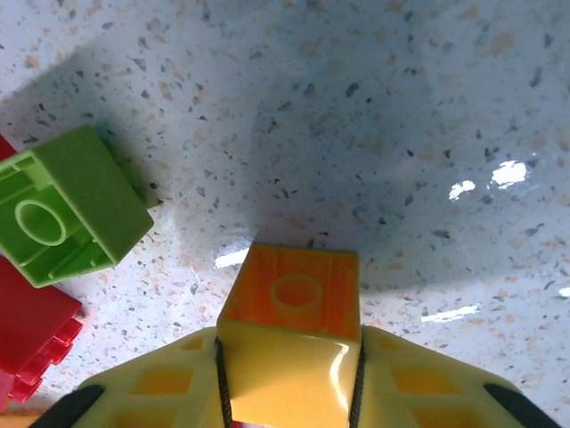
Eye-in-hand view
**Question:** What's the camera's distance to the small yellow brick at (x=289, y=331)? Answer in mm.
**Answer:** Estimated at 75 millimeters.

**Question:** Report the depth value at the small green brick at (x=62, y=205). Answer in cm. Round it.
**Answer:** The depth is 8 centimeters.

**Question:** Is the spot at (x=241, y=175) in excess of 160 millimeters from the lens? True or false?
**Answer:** False

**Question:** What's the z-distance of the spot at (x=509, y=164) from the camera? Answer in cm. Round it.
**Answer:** 8 centimeters from the camera.

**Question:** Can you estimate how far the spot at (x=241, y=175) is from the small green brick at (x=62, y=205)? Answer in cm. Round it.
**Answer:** Around 4 centimeters, point to point.

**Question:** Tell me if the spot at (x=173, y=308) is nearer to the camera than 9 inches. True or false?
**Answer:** True

